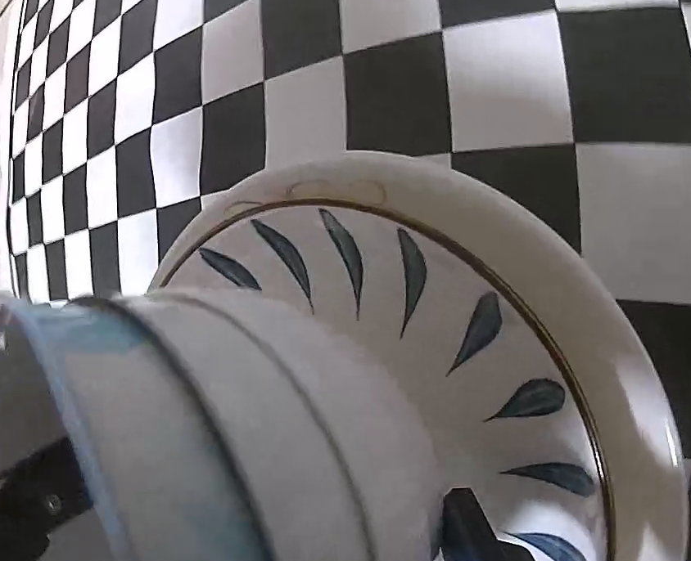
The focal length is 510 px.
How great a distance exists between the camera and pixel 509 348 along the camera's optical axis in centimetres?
12.6

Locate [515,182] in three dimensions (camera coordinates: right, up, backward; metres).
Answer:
(0.044, 0.027, -0.127)

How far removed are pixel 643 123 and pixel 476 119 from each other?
45 mm

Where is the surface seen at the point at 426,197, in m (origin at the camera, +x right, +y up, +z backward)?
(0.022, 0.023, -0.136)

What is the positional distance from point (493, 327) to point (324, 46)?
106mm

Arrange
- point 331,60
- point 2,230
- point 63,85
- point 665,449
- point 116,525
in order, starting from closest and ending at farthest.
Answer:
point 116,525 < point 665,449 < point 331,60 < point 63,85 < point 2,230

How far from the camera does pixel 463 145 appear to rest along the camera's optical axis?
0.13m

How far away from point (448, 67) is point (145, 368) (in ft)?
0.37

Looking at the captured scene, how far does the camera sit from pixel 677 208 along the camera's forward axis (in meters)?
0.10

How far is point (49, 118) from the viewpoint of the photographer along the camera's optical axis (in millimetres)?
279

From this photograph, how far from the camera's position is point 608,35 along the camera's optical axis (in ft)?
0.35

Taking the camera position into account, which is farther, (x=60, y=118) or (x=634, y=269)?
(x=60, y=118)

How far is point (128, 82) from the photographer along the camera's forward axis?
22.3cm

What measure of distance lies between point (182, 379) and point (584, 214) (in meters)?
0.10

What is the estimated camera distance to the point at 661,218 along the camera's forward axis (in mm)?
106

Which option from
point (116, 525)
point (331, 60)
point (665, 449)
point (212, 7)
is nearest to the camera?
point (116, 525)

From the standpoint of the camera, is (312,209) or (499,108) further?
(312,209)

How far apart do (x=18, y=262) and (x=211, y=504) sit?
0.34m

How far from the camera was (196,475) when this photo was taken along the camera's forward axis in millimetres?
69

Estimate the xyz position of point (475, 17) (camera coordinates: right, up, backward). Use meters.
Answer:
(0.036, 0.077, -0.128)

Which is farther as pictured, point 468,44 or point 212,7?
point 212,7

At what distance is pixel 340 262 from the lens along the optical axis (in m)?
0.15

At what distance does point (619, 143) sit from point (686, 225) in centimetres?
2.6
